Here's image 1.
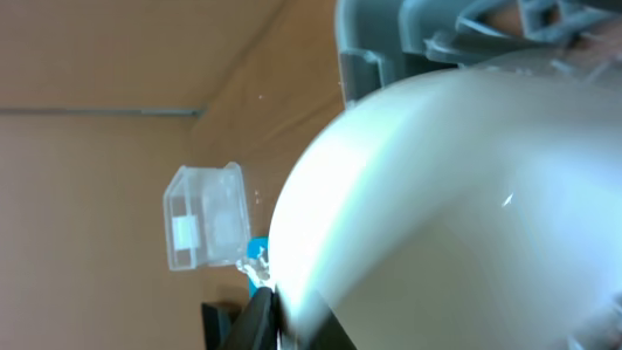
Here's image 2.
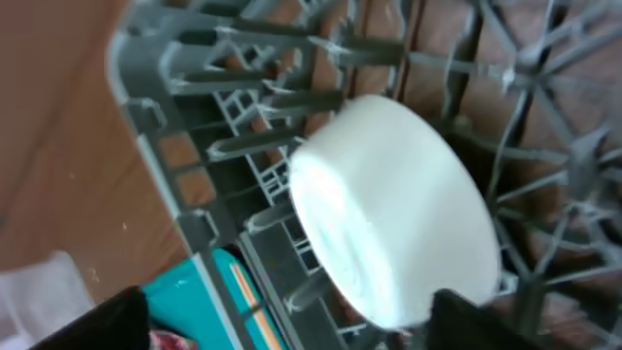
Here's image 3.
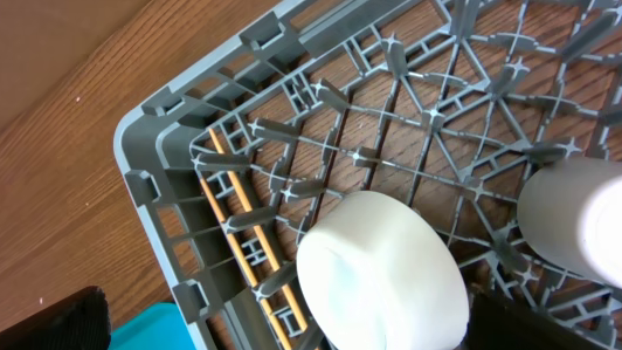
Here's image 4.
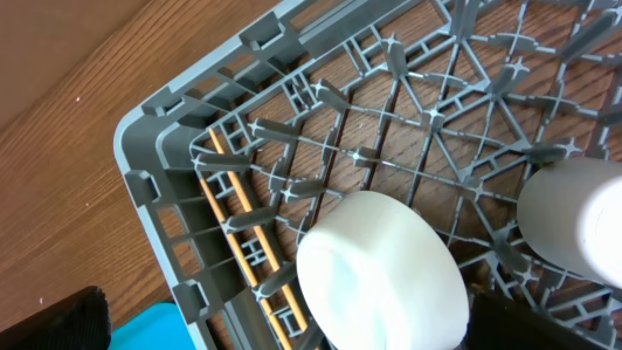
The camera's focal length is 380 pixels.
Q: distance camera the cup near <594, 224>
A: 18.7 centimetres
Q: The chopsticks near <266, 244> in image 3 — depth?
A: 32.9 centimetres
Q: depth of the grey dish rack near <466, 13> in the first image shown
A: 23.8 centimetres
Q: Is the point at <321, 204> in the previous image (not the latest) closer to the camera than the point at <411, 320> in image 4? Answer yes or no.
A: no
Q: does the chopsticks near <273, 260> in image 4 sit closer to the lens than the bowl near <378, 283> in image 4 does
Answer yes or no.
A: no
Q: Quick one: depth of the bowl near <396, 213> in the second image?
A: 14.9 centimetres
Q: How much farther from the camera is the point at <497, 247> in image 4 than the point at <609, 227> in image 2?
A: 8.6 centimetres
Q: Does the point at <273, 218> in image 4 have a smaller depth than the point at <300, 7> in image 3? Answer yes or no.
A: no
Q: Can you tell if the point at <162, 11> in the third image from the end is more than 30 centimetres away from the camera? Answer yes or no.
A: no
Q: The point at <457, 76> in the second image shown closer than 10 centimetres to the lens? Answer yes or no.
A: no
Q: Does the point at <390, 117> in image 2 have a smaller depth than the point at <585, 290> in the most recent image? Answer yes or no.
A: yes
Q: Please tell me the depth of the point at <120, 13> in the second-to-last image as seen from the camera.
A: 39.1 centimetres
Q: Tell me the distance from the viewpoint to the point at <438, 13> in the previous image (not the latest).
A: 30.3 centimetres
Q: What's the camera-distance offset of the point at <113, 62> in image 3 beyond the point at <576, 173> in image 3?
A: 19.6 centimetres
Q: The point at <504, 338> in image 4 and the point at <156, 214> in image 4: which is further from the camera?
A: the point at <156, 214> in image 4
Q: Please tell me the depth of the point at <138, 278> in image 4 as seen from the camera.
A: 40.5 centimetres
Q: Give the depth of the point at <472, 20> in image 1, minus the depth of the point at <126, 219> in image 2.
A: -26.6 centimetres
